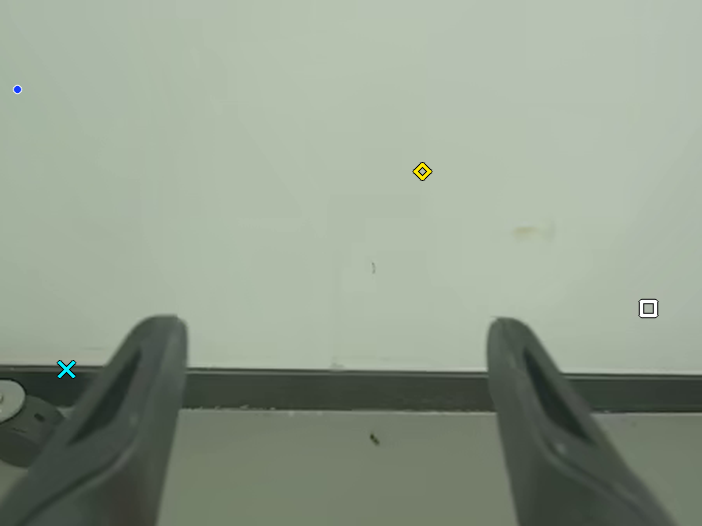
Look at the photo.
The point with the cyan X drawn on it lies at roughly 65.2 centimetres from the camera.
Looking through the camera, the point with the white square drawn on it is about 64.4 centimetres away.
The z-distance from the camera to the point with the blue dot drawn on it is 50.0 centimetres.
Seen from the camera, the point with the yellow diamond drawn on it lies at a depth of 55.4 centimetres.
